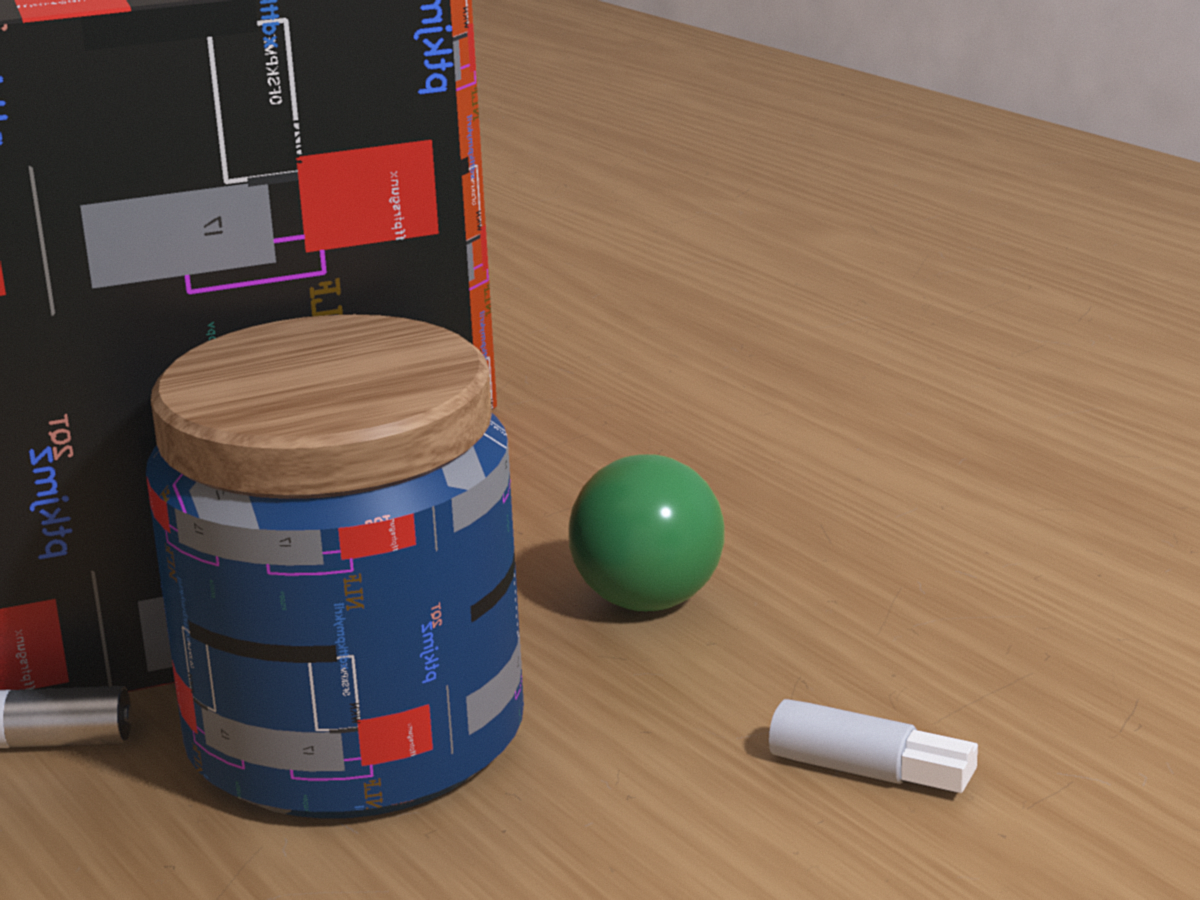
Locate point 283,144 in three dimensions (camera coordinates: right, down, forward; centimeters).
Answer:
(-7.6, -7.4, 50.8)

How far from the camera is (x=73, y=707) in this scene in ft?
1.709

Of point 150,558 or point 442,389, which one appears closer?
point 442,389

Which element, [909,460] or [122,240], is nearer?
[122,240]

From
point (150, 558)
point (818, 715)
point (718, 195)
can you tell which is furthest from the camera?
point (718, 195)

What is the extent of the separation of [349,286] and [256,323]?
0.082 ft

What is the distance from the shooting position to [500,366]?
74.9cm

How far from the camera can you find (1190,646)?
0.552m

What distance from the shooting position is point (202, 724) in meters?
0.493

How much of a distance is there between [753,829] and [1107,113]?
22.97 inches

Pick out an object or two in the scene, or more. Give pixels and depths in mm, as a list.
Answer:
- plug [870,746]: 495 mm
- battery [64,716]: 520 mm

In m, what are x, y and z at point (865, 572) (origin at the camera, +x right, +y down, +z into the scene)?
(0.075, 0.035, 0.597)

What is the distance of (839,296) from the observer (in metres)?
0.801

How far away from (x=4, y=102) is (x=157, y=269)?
0.054 metres

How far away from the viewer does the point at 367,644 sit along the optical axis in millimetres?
470

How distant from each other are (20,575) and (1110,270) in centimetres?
45.8

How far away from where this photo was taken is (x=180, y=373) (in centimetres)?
48.9

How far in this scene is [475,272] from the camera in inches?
27.09
